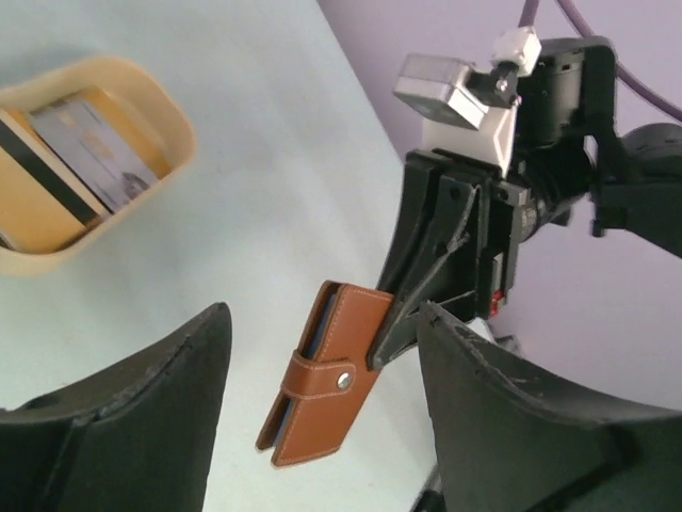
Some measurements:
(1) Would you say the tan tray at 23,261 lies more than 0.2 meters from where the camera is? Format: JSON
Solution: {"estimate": true}
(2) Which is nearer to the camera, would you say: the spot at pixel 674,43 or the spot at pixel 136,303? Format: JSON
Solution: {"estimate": "spot at pixel 136,303"}
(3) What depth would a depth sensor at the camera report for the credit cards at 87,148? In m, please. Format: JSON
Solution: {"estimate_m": 0.335}
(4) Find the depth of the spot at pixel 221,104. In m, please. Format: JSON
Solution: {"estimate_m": 0.483}
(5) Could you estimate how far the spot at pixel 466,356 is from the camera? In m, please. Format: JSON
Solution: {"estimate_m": 0.098}
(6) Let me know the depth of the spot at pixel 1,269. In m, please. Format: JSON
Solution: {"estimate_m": 0.264}
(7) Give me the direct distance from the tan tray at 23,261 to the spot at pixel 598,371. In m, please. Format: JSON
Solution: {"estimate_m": 0.805}
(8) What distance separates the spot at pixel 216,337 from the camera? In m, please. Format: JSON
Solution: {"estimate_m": 0.126}
